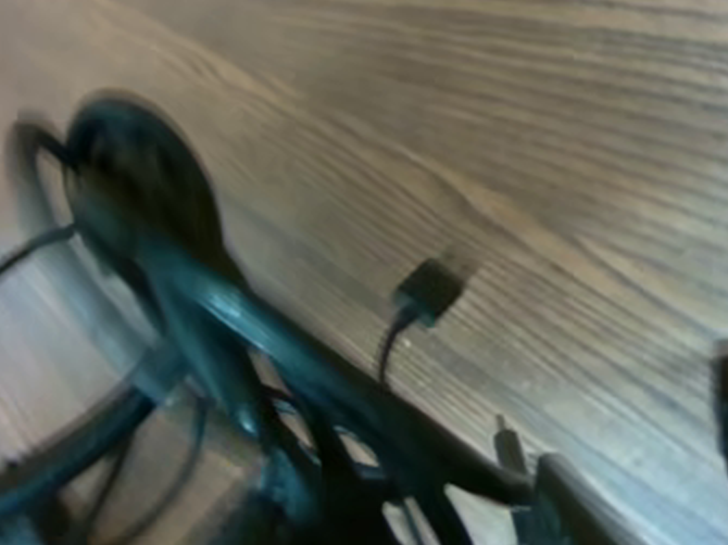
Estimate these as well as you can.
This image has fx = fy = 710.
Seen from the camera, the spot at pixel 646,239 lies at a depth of 10 inches.
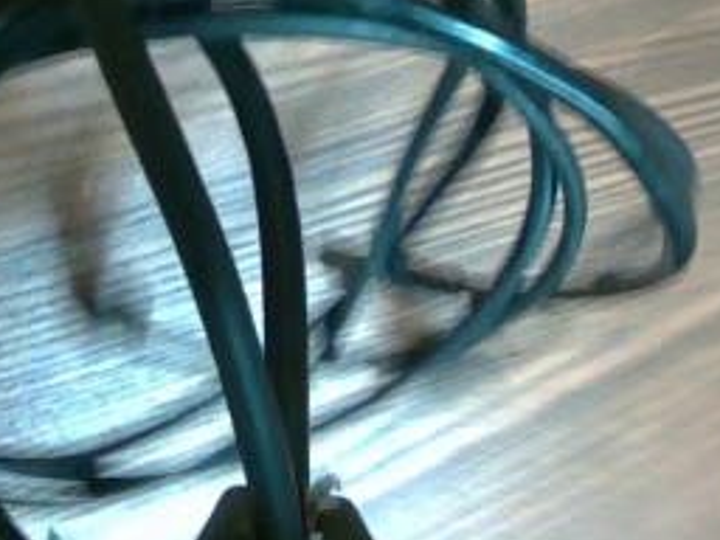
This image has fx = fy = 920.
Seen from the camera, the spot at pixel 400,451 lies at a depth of 11 inches.
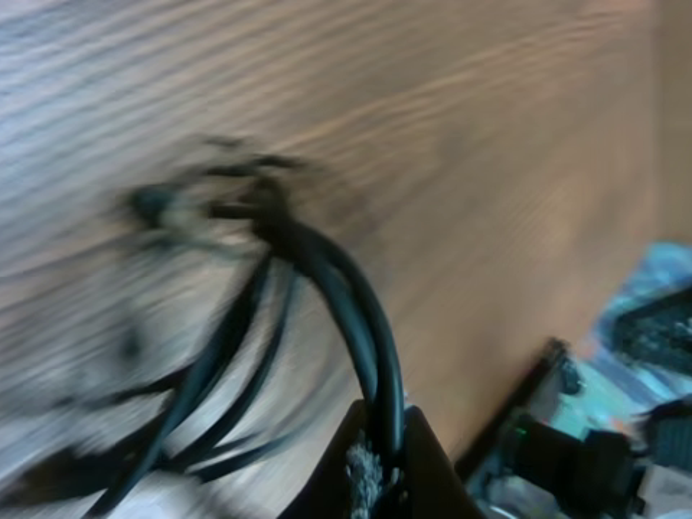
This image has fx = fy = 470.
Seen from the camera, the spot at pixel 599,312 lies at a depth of 27 inches.
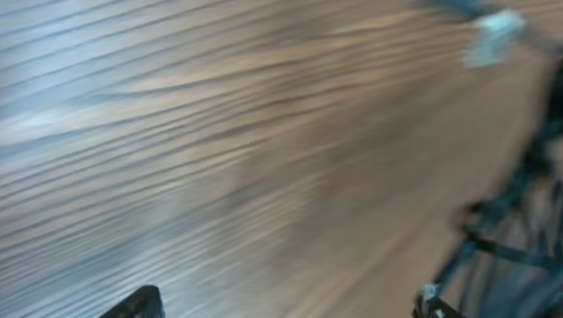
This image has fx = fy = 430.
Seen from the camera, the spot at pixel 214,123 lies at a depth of 10 inches.
